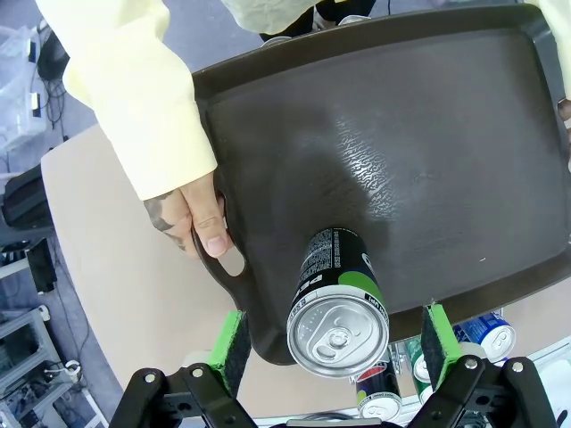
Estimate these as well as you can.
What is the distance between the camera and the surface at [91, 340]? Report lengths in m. That's 1.712 m.
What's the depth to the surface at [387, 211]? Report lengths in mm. Around 276 mm.
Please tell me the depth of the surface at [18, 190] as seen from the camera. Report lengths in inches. About 50.1 in.
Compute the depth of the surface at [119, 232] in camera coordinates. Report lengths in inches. It's about 19.6 in away.
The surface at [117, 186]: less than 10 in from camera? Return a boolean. false
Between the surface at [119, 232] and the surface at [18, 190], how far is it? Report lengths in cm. That's roughly 136.4 cm.
